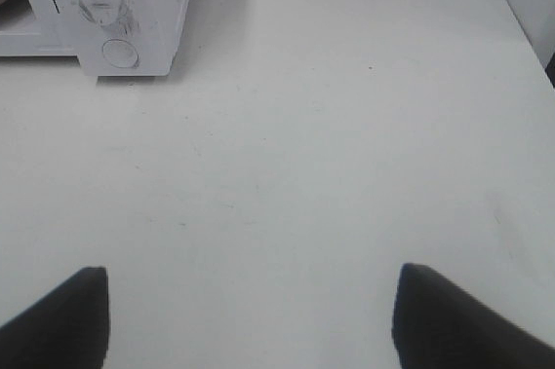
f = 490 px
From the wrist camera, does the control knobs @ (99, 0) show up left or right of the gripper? Left
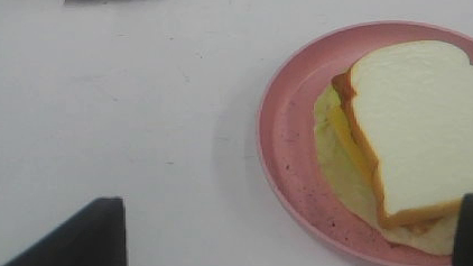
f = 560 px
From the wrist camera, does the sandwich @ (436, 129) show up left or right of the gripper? Right
